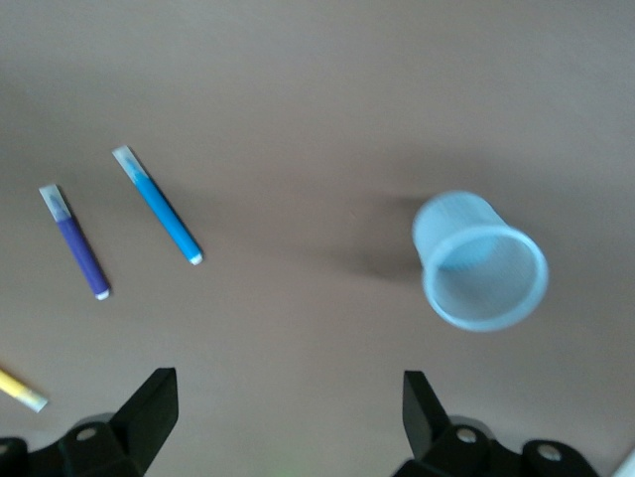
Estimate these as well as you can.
### If the pale blue cup had been mistakenly moved to exactly where the purple marker at x=58, y=208 is, which way would it need to go back in the image, right or left?
1: right
2: left
1

### Which side of the pale blue cup would I tap, left or right as seen in the image, to move it farther from the purple marker at x=58, y=208?
1: right
2: left
2

